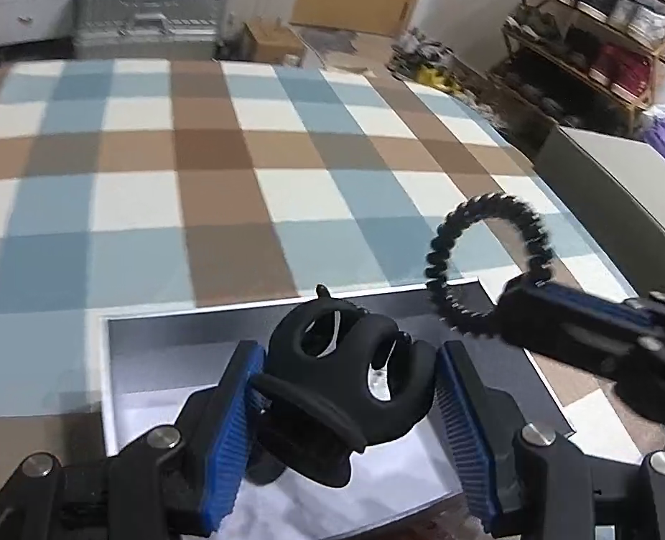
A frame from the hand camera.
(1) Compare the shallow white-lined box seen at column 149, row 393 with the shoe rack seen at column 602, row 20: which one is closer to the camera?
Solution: shallow white-lined box
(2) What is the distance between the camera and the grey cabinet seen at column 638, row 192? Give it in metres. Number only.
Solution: 0.439
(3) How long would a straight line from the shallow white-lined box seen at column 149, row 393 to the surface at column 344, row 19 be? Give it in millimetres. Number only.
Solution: 2365
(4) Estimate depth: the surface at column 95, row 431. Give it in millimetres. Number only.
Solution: 177
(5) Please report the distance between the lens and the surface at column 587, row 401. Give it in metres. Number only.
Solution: 0.264
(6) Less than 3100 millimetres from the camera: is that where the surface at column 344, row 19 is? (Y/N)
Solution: Y.
